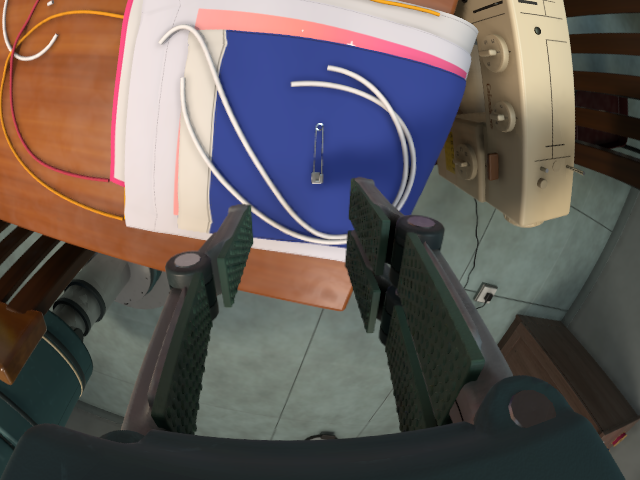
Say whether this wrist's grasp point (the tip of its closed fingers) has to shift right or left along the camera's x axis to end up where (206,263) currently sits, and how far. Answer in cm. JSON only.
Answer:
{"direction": "left", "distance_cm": 3.5}

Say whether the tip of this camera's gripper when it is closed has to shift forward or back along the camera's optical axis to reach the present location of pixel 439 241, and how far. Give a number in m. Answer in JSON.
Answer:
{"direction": "back", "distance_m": 0.059}

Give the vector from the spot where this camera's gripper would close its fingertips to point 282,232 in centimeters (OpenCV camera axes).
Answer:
(-2.7, -0.8, 14.0)

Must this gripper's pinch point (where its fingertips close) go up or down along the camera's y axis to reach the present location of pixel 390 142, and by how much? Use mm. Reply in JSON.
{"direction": "up", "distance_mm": 91}

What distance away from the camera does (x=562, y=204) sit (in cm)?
36.5

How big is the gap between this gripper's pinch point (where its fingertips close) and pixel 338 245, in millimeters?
153

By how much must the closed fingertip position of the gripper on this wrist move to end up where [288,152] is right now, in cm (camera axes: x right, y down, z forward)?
(-1.8, -8.0, 10.6)

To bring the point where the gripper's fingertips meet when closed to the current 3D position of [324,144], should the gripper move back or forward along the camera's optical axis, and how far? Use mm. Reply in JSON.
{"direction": "forward", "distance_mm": 105}

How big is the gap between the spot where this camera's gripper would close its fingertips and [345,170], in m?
0.138

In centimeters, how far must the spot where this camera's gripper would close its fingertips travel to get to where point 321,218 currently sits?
13.9

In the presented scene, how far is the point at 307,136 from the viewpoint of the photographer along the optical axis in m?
0.276

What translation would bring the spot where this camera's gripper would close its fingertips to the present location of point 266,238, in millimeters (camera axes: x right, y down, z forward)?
(-43, -2, 142)

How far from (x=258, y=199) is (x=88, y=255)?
32.7 cm

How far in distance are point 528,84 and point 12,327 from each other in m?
0.678

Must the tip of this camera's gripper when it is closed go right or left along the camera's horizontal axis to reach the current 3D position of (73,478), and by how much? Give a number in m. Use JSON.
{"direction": "left", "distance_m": 0.025}

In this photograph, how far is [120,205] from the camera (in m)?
0.294

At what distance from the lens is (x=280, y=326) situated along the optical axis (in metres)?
1.369

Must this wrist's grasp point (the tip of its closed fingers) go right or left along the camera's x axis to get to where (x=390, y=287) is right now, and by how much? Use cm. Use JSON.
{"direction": "right", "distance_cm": 4.3}

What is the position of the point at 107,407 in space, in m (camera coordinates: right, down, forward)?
(-1.483, 1.169, 1.650)

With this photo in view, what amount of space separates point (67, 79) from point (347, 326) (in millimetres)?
1351
